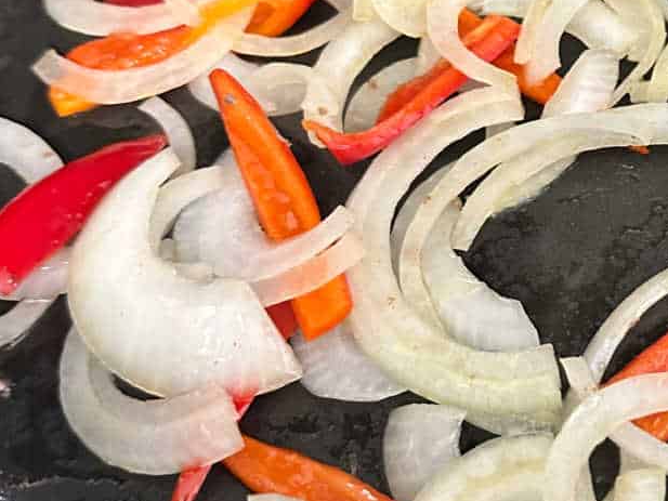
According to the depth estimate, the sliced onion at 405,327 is 375 mm from the camera.
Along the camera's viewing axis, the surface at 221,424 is 361 mm out.
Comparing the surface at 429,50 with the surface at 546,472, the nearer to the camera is the surface at 546,472.
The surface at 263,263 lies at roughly 382 mm from the camera.
